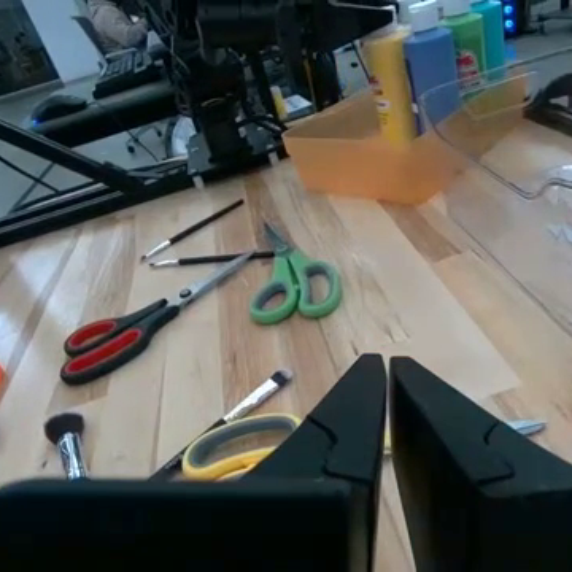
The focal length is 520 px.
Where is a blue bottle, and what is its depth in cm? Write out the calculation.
Position in the image: (428, 46)
Opposite edges: (407, 69), (455, 61)
Span in the image = √((455 − 407)² + (69 − 61)²) = 49 px
Actual span ≈ 4.8 cm
Distance = focal length × actual span / span in the image = 520 × 4.8 / 49 = 50.9 cm
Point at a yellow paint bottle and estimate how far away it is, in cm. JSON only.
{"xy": [382, 45], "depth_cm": 48.6}
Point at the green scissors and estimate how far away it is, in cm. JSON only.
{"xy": [297, 269], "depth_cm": 44.8}
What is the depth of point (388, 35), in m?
0.495
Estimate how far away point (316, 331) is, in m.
0.381
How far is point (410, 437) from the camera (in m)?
0.085
